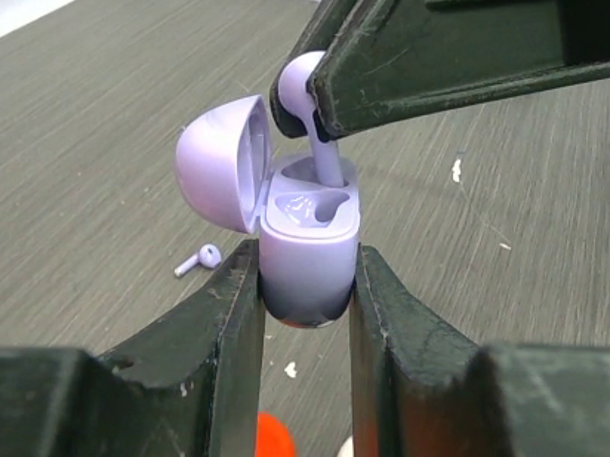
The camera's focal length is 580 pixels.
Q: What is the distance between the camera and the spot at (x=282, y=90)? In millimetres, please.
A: 124
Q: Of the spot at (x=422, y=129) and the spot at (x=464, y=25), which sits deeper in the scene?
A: spot at (x=422, y=129)
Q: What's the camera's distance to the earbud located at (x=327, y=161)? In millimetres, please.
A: 126
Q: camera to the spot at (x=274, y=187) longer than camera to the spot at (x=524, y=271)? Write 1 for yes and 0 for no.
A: 0
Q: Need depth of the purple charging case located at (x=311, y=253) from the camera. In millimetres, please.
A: 110
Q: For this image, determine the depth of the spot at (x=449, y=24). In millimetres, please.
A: 124
